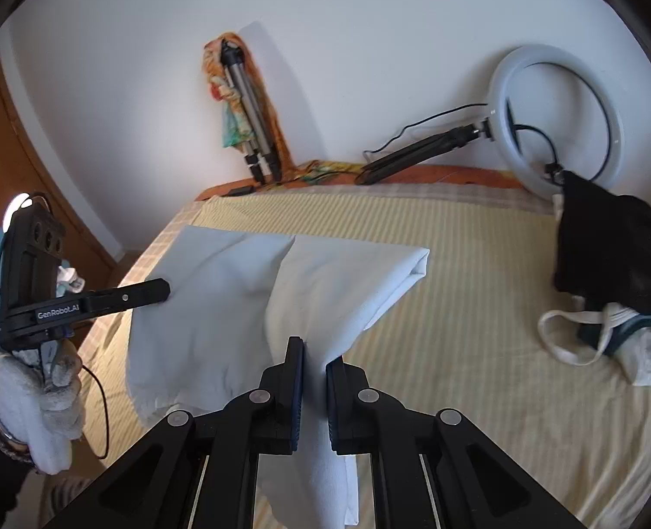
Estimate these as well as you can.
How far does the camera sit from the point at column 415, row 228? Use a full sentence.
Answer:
The camera is separated from the point at column 415, row 228 by 31.5 centimeters.
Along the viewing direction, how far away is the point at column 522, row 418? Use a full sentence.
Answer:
The image puts the point at column 522, row 418 at a depth of 14.2 centimeters.
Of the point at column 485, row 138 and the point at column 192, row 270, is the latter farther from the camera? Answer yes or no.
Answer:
No
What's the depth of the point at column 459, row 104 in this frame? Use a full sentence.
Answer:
Relative to the camera, the point at column 459, row 104 sits at a depth of 32.9 centimeters.
